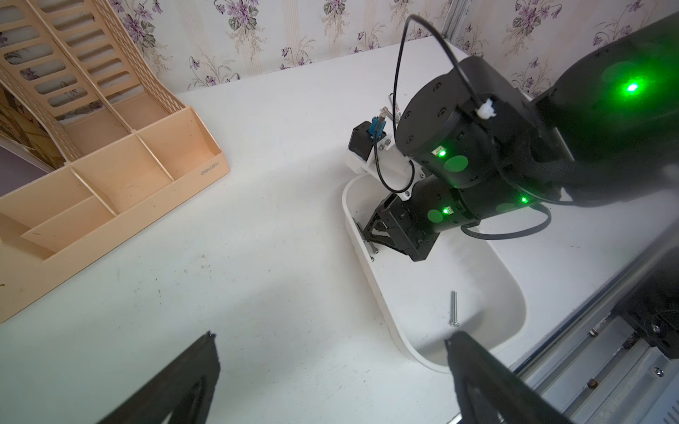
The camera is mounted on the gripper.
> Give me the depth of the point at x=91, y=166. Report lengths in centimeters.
about 30.8 cm
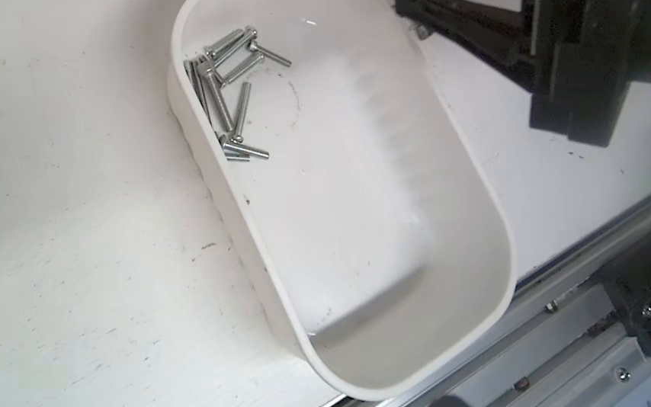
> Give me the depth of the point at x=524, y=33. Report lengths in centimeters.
about 27.3 cm
